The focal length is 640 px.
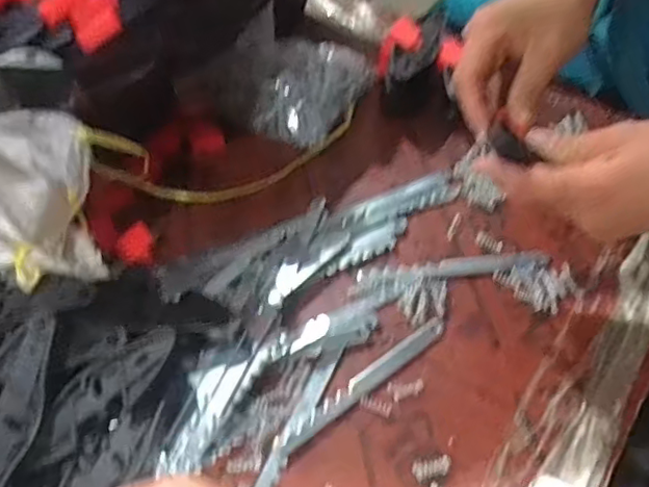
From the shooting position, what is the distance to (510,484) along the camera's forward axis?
39.4 centimetres

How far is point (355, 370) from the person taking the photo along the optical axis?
1.467 feet

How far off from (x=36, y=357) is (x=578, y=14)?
413 mm

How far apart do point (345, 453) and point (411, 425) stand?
0.047 meters

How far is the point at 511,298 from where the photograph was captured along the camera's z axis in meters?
0.479

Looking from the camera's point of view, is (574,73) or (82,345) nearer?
(82,345)

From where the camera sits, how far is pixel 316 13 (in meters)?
0.731

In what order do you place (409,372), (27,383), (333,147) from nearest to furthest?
(27,383) < (409,372) < (333,147)

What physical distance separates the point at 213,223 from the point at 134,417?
0.207 metres

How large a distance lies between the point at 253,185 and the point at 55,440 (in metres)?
0.272

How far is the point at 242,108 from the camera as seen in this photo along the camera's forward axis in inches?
24.18

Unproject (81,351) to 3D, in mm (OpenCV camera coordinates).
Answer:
(-157, 70, 416)

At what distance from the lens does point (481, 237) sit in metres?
0.515

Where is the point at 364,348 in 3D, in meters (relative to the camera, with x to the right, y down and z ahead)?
(0.029, 0.075, 0.458)

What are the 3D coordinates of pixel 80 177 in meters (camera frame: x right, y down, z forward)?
(-0.180, -0.049, 0.473)

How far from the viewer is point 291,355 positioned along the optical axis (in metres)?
0.450

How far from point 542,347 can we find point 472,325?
0.164 ft

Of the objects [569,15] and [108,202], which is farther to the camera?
[108,202]

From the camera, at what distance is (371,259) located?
1.679 ft

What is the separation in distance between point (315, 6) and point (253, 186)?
28.6cm

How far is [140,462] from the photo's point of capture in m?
0.385

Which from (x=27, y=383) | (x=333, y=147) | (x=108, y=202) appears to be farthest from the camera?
(x=333, y=147)

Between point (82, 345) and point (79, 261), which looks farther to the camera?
point (79, 261)
